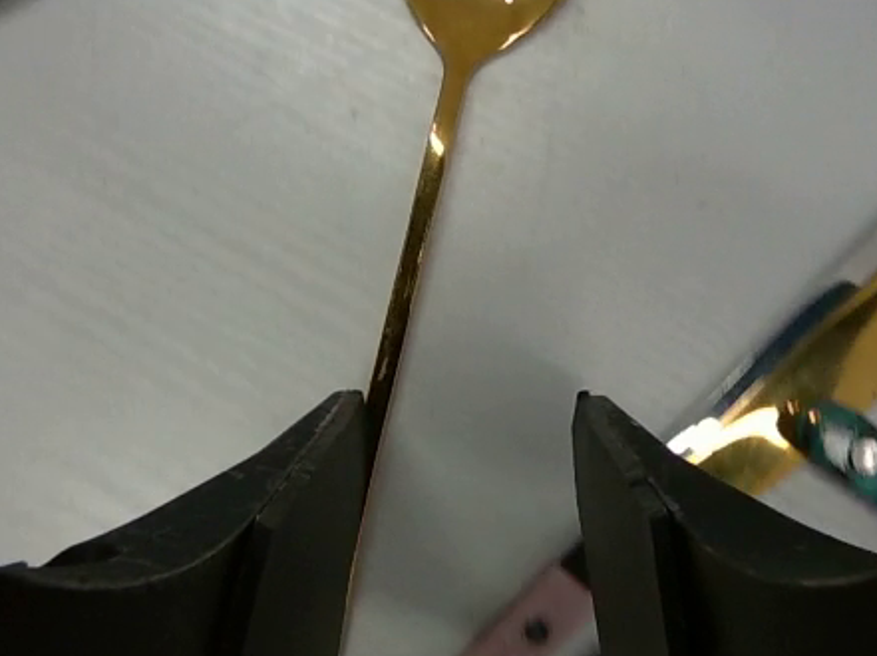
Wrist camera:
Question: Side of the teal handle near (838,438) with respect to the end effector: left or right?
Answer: right

